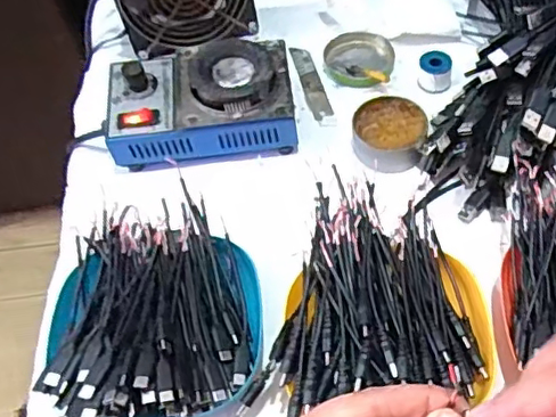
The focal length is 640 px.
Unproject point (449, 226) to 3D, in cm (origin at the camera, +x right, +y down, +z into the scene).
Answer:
(13.9, 1.4, 49.9)

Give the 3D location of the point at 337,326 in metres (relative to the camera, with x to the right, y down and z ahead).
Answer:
(0.040, 0.077, 0.408)

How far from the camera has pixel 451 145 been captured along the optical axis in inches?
20.05

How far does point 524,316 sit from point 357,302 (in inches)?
4.44

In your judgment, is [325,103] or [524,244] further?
[325,103]

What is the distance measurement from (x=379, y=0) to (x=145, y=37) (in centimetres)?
22.2

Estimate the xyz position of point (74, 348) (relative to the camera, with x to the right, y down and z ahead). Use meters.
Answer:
(-0.125, 0.090, 0.430)

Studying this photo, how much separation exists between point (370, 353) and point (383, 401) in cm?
16.0

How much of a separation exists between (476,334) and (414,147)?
6.89 inches

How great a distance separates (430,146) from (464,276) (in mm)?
126

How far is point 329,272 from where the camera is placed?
422 millimetres

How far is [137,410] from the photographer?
0.405 metres

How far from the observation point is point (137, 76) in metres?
0.562

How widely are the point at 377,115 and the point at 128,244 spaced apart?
0.773ft

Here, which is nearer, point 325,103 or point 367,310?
point 367,310

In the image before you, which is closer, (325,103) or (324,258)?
(324,258)

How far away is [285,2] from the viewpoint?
0.679 m

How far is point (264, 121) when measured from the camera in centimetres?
53.7

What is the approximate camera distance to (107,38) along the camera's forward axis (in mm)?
674

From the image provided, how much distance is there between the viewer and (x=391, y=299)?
16.53 inches

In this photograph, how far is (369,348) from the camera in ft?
1.296
